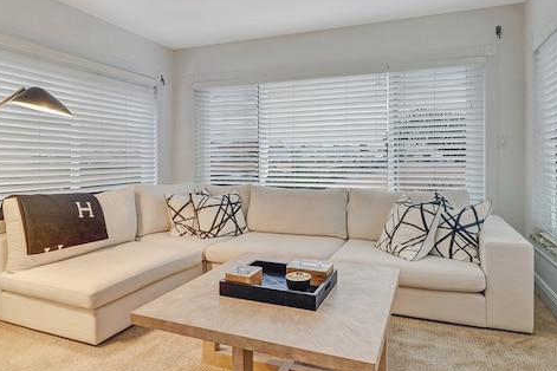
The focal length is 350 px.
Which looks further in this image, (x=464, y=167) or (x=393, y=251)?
(x=464, y=167)

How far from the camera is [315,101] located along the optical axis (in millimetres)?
3670

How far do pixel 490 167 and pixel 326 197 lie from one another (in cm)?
150

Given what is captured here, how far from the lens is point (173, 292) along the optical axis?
1631 mm

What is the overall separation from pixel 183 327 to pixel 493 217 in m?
2.59

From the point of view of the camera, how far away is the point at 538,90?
2.61 meters

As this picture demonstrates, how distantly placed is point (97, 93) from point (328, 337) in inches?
128

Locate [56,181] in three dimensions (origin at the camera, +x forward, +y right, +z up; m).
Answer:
(3.10, -1.91, 0.05)

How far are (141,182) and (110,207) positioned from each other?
1.19 metres

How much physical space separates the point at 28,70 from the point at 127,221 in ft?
4.76

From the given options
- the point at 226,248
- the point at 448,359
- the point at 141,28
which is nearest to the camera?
the point at 448,359

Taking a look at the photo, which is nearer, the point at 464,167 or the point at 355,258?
the point at 355,258

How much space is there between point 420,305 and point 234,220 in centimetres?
169

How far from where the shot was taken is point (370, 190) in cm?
309

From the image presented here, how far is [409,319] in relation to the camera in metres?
2.37

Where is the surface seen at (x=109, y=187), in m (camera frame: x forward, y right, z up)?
(3.59, -1.69, -0.01)

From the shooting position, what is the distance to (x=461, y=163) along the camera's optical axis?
3.12 metres

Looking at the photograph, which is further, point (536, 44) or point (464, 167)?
point (464, 167)

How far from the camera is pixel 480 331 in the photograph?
2.18 metres

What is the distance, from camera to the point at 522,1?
9.17 ft

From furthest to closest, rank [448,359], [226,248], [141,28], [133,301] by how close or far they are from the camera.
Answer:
[141,28], [226,248], [133,301], [448,359]

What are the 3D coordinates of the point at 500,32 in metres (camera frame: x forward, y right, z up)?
(2.90, 1.98, 1.36)

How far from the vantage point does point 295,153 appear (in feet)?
12.5
